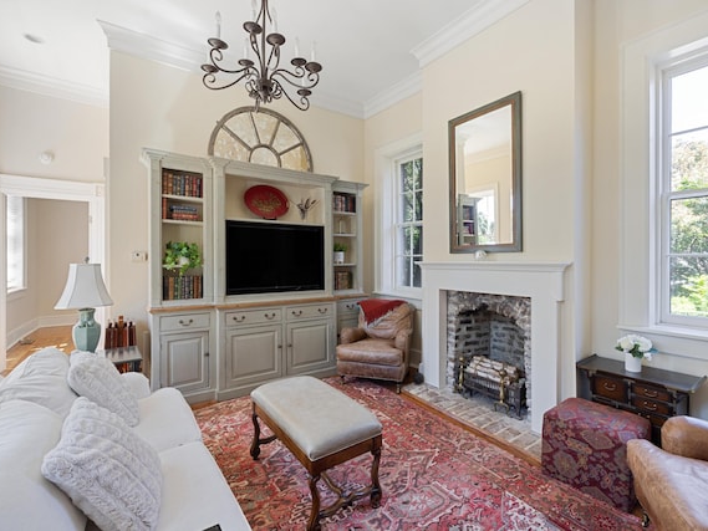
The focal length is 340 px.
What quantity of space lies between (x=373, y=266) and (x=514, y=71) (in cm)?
275

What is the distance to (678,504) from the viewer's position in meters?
1.23

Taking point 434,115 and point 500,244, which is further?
point 434,115

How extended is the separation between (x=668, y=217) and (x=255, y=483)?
3.20 meters

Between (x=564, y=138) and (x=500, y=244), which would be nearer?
(x=564, y=138)

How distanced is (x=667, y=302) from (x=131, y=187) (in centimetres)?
452

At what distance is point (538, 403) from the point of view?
2.56 meters

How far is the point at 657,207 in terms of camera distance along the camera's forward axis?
2.27m

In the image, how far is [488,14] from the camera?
285 centimetres

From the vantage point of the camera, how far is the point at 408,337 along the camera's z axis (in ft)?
11.8

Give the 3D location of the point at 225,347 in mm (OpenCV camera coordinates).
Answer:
(-1239, 799, 3421)

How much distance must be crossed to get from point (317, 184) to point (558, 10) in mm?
2637

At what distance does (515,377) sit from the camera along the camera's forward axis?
9.39 ft

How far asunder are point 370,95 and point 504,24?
1.99m

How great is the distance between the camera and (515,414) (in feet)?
9.19

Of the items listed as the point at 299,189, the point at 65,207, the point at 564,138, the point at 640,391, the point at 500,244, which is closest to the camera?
the point at 640,391

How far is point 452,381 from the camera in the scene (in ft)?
11.1

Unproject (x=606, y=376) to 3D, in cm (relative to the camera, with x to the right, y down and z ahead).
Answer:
(166, 73, 218)

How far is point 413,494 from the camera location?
6.45ft

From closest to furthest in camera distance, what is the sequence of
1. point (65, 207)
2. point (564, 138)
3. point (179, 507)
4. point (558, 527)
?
1. point (179, 507)
2. point (558, 527)
3. point (564, 138)
4. point (65, 207)

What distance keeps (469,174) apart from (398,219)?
1443 mm

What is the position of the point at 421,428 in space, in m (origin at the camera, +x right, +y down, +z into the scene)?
(0.54, 1.29, 2.72)

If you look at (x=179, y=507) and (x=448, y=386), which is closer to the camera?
(x=179, y=507)
